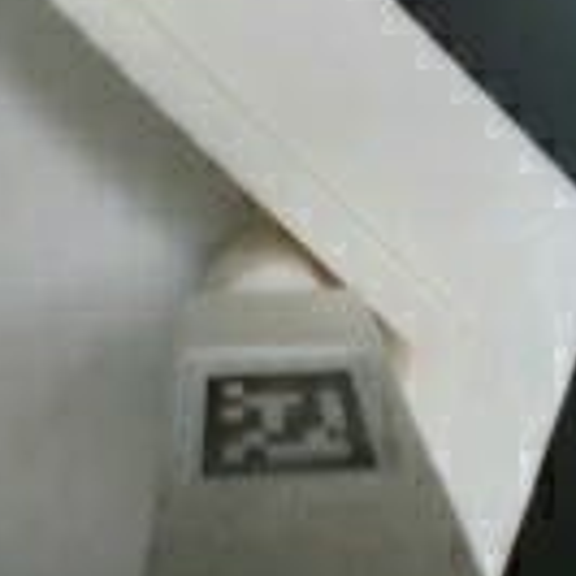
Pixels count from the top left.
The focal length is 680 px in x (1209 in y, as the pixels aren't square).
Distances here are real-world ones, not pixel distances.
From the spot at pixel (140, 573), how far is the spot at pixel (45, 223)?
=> 4.6 centimetres
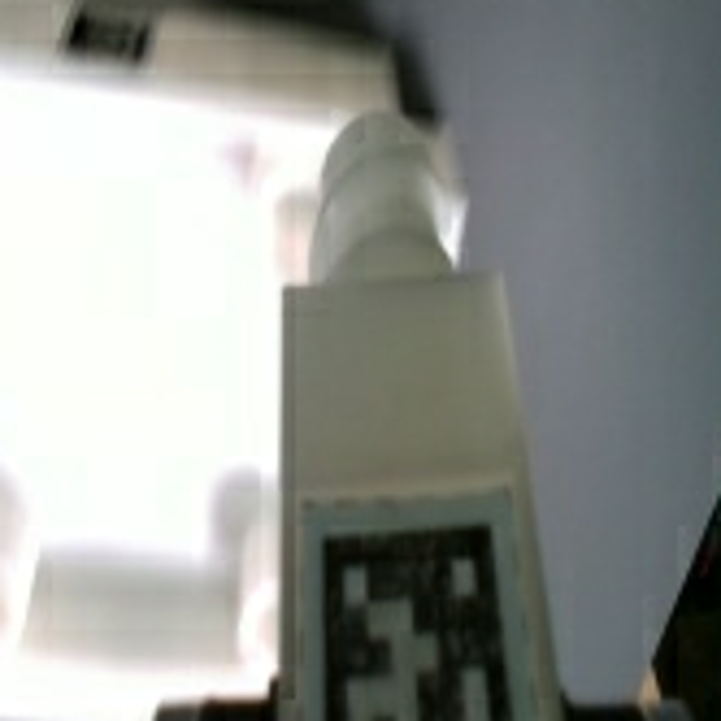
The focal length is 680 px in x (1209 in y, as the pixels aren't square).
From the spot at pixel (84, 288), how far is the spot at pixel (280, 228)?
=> 6.9 centimetres
